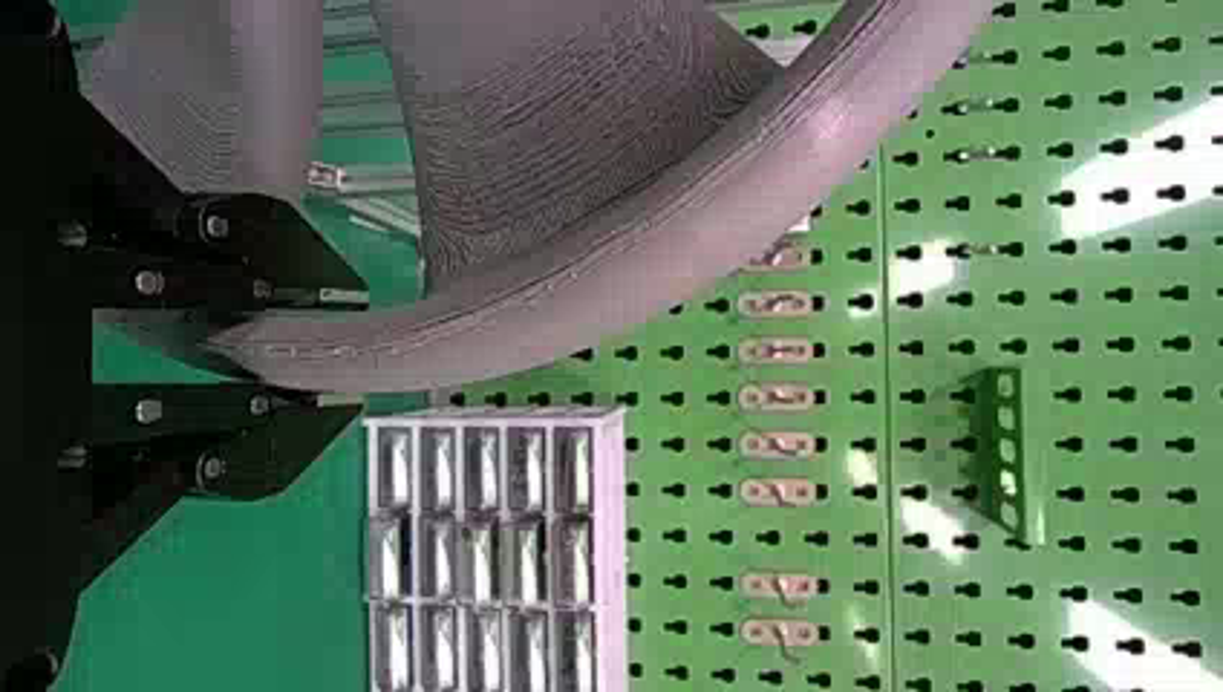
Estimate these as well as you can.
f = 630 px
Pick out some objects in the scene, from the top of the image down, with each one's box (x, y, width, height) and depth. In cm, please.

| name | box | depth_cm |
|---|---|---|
| green metal bracket | [963, 369, 84, 176] | 62.6 |
| white drawer organizer | [366, 407, 260, 285] | 55.3 |

